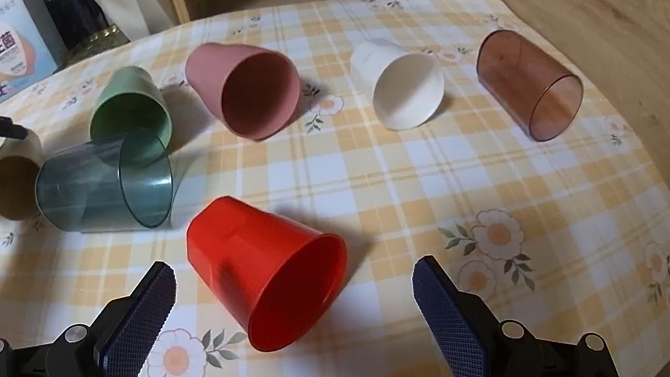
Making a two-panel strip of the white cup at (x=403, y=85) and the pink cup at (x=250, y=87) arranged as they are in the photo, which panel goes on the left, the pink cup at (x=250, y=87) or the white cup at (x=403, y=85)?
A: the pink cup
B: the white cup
A
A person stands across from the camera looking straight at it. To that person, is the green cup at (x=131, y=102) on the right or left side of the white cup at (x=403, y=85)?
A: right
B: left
A
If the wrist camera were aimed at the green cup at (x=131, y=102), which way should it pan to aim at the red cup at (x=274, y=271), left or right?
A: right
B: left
A
